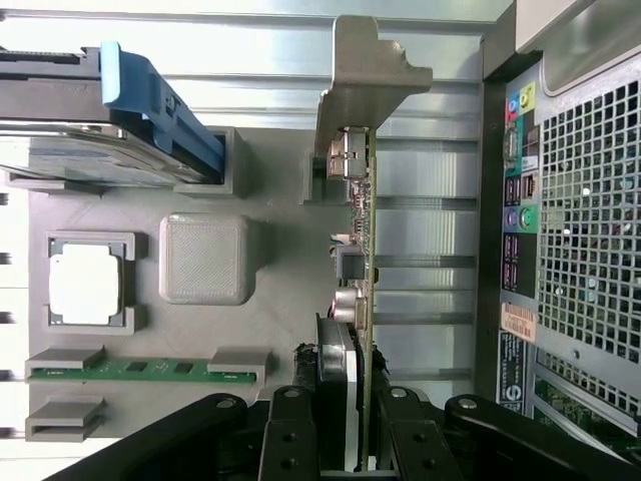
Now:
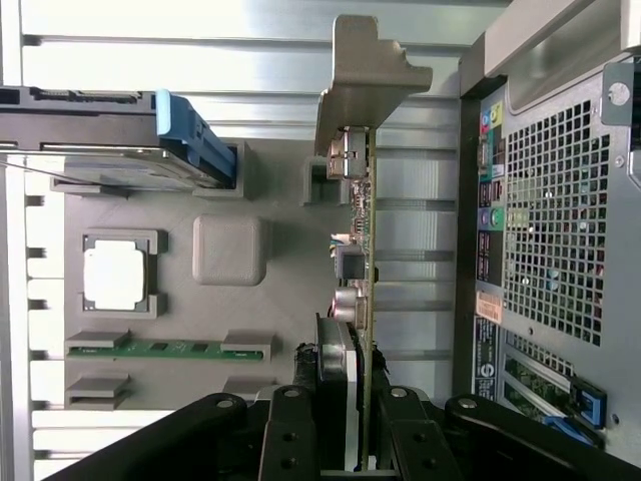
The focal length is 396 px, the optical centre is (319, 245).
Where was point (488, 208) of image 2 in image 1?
[516, 207]
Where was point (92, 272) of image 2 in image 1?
[59, 280]
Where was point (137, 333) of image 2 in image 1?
[112, 350]
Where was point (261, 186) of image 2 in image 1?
[255, 182]
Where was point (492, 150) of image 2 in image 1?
[521, 140]
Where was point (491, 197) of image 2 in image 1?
[520, 195]
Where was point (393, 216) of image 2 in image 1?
[403, 217]
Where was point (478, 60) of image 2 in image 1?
[506, 35]
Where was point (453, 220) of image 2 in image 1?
[474, 221]
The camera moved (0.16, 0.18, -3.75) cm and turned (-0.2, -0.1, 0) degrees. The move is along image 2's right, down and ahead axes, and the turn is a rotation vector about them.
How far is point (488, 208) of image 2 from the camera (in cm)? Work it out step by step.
In image 1: (516, 207)
Lens distortion: small
Corrected for the turn = (516, 207) rotated by (0.2, 0.1, 0) degrees = (517, 206)
Parallax in x = 517 - 488 = 29 px
Pixels from centre = 517 - 319 = 198 px
Depth = (focal length * move right - pixels from centre * move ahead) / parallax = (396 * 0.16 - 198 * (-3.75)) / 29 = (63.36 - (-742.5)) / 29 = 805.86 / 29 = 27.8 cm
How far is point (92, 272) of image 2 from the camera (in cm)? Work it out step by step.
In image 1: (59, 280)
Lens distortion: small
Corrected for the turn = (59, 280) rotated by (0.2, 0.1, 0) degrees = (60, 279)
Parallax in x = 60 - 92 = -32 px
Pixels from centre = 60 - 319 = -259 px
Depth = (focal length * move right - pixels from centre * move ahead) / parallax = (396 * 0.16 - (-259) * (-3.75)) / (-32) = (63.36 - 971.25) / (-32) = -907.89 / (-32) = 28.4 cm
